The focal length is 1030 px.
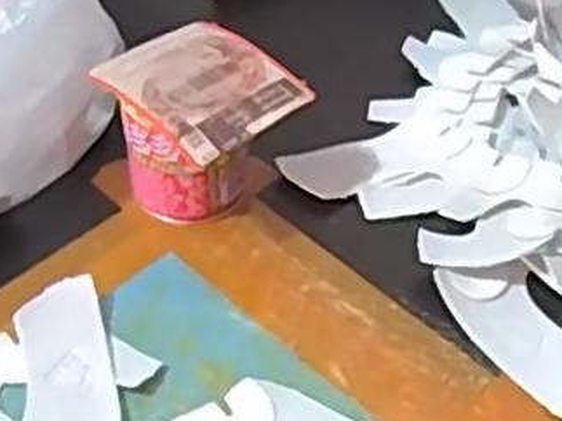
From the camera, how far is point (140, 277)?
1.715 feet

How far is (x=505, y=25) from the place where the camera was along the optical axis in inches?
25.99

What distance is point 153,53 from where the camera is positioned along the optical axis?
53.8cm

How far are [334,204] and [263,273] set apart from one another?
6.1cm

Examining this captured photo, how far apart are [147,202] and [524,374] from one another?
0.686ft

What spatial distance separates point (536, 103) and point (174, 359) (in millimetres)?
247

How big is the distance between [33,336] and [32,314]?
1.2cm

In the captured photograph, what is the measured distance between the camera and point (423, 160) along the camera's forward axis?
1.856 ft

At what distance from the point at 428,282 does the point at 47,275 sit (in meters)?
0.19

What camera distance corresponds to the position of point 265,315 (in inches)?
19.91

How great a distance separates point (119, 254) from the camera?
53.0 cm

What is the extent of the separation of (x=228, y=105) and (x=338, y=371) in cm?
13.8

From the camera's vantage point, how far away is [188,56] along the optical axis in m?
0.53

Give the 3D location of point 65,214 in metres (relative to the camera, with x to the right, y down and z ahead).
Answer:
(-0.119, 0.002, 0.575)

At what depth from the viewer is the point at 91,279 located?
50.7 centimetres

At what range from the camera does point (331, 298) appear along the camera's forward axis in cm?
51.1

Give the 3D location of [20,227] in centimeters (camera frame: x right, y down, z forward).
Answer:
(-14.1, 0.8, 56.3)

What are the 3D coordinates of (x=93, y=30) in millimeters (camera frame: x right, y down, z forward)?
(-103, -99, 561)
